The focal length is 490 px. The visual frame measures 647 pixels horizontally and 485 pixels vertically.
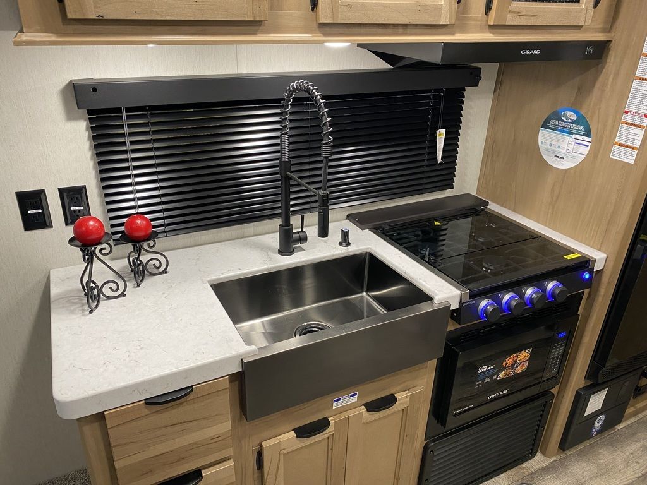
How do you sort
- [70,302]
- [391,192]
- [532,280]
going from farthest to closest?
[391,192]
[532,280]
[70,302]

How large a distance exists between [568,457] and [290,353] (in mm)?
1653

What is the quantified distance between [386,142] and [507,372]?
1.00m

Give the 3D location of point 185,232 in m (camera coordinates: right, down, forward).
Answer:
(-0.49, -0.03, 1.74)

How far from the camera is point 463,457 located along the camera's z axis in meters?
1.94

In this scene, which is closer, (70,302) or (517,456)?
(70,302)

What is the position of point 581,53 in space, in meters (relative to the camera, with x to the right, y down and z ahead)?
(0.88, -0.64, 1.68)

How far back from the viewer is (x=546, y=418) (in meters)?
2.12

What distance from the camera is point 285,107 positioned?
1539 millimetres

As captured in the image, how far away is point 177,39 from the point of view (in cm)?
116

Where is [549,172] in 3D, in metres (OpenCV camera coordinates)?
(0.92, -0.29, 2.00)

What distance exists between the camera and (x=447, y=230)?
2.03 m

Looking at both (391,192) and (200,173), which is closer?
(200,173)

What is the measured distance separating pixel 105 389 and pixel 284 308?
766mm

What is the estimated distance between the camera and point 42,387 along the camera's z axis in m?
1.80

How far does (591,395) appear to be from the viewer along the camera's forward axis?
210 centimetres

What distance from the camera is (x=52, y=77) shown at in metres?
1.43

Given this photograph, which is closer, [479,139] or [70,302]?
[70,302]

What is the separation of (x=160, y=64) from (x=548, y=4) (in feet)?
4.05

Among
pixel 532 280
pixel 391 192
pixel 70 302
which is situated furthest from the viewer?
pixel 391 192

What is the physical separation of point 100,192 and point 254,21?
78cm

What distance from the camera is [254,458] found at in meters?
1.44

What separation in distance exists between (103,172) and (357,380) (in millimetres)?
1023
